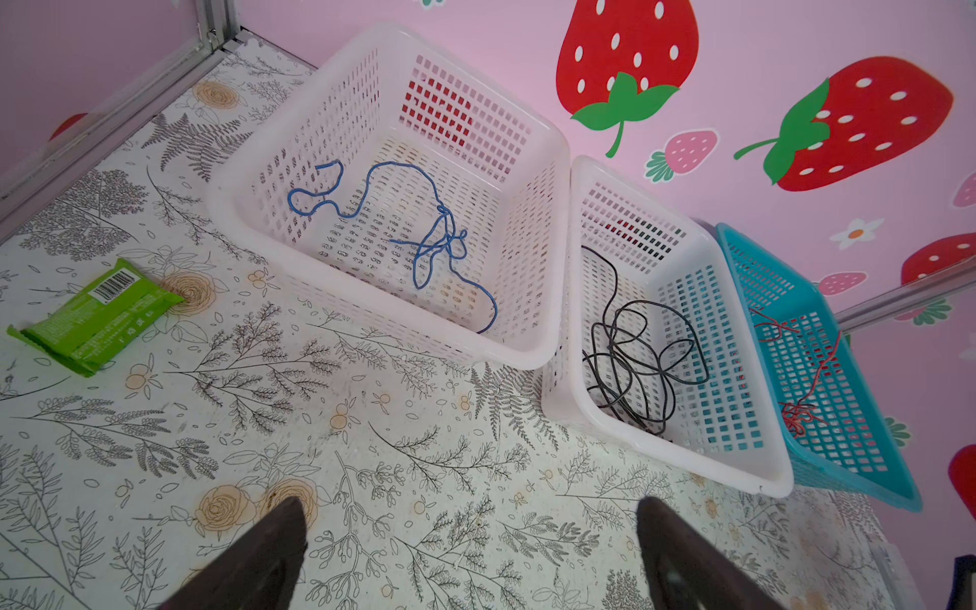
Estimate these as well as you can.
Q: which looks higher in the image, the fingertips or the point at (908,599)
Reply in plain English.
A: In the image, the fingertips appear higher than the point at (908,599).
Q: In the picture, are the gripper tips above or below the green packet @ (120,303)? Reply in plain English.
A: The gripper tips appear below the green packet @ (120,303) in the picture.
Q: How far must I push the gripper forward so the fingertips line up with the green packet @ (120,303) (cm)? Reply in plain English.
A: 16.5cm in the pointing direction.
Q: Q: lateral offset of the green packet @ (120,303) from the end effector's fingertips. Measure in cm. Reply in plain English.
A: 25.0cm left.
